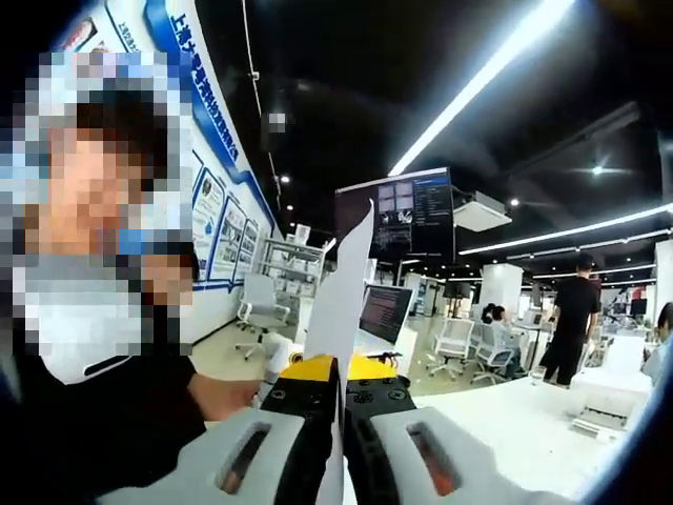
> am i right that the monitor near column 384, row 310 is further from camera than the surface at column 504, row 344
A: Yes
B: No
B
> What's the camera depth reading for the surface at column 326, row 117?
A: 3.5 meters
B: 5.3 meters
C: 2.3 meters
C
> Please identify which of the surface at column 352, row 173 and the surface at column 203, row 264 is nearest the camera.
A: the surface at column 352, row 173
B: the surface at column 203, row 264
B
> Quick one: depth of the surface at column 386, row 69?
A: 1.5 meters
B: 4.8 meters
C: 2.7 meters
A
